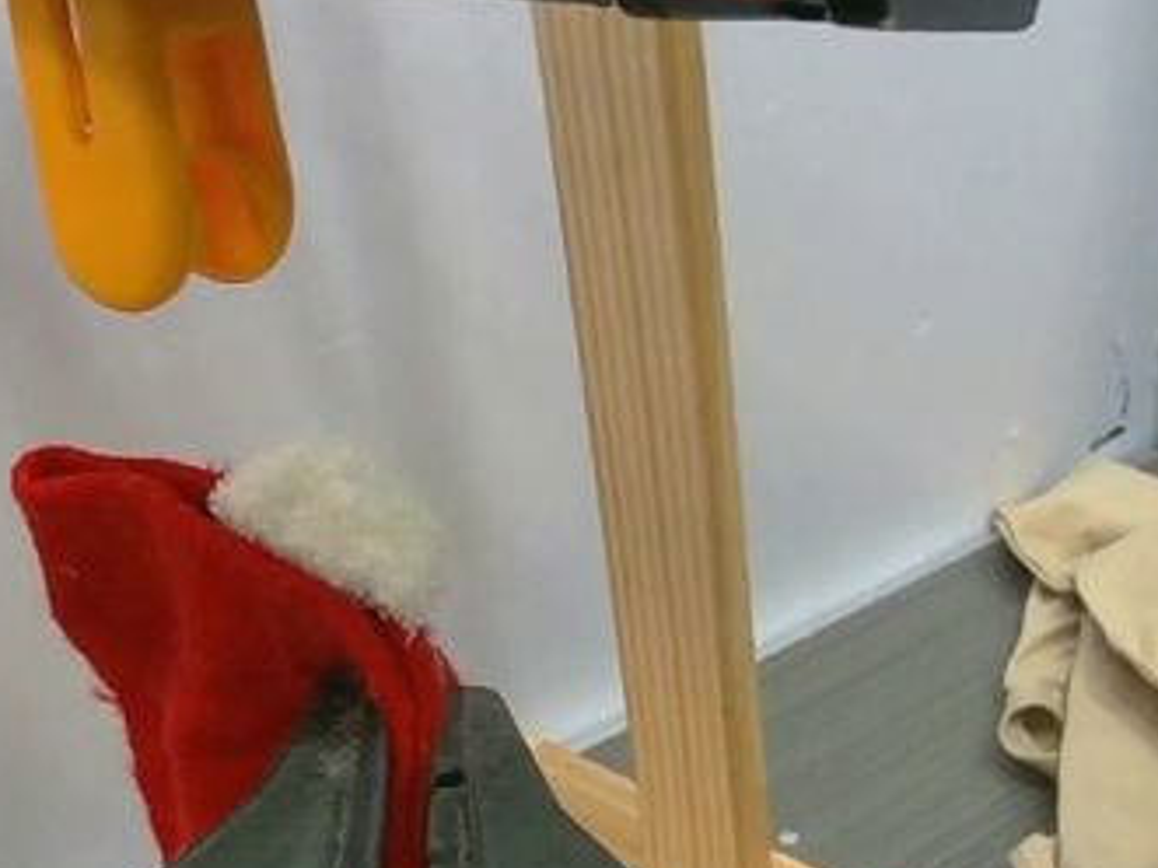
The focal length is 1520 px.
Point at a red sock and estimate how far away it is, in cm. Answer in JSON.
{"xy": [208, 628], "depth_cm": 13.7}
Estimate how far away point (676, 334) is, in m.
0.42
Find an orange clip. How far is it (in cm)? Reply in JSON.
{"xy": [138, 33], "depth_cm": 12.5}
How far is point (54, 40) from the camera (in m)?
0.13
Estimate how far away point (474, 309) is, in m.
0.62
